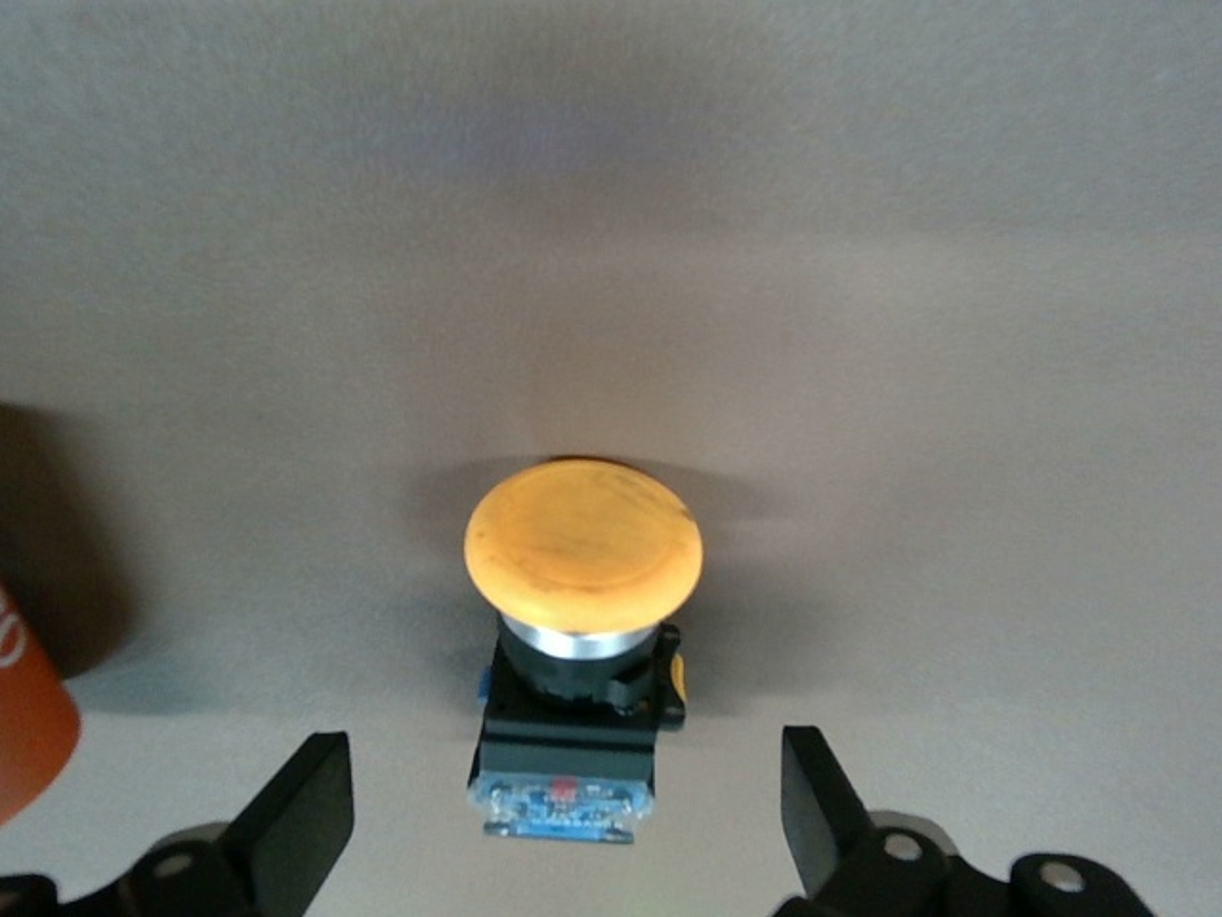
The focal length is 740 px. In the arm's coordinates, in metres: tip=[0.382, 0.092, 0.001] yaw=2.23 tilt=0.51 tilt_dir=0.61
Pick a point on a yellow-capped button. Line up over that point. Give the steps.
Yellow-capped button: at (579, 545)
Where the gripper would land: (570, 746)
Error right in the picture: about 0.006 m
Error up in the picture: about 0.068 m
Picture right, in the arm's axes = (cos(yaw), sin(yaw)) = (cos(2.23), sin(2.23)) = (-0.612, 0.790)
Picture up, in the arm's axes = (-sin(yaw), cos(yaw)) = (-0.790, -0.612)
Move = error right * picture right + error up * picture up = 0.006 * (-0.612, 0.790) + 0.068 * (-0.790, -0.612) = (-0.057, -0.037) m
New position = tip + move = (0.382, 0.092) + (-0.057, -0.037) = (0.325, 0.055) m
Distance to move = sqrt((-0.057)^2 + (-0.037)^2) = 0.068 m
Already lined up (within 0.02 m)? 0.068 >= 0.02, so no
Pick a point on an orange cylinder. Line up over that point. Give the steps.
Orange cylinder: at (41, 721)
Where the gripper would land: (570, 746)
Error right in the picture: about -0.106 m
Error up in the picture: about 0.018 m
Picture right, in the arm's axes = (cos(yaw), sin(yaw)) = (cos(2.23), sin(2.23)) = (-0.612, 0.790)
Picture up, in the arm's axes = (-sin(yaw), cos(yaw)) = (-0.790, -0.612)
Move = error right * picture right + error up * picture up = -0.106 * (-0.612, 0.790) + 0.018 * (-0.790, -0.612) = (0.051, -0.095) m
New position = tip + move = (0.382, 0.092) + (0.051, -0.095) = (0.433, -0.003) m
Distance to move = sqrt(0.051^2 + (-0.095)^2) = 0.108 m
Already lined up (within 0.02 m)? 0.108 >= 0.02, so no
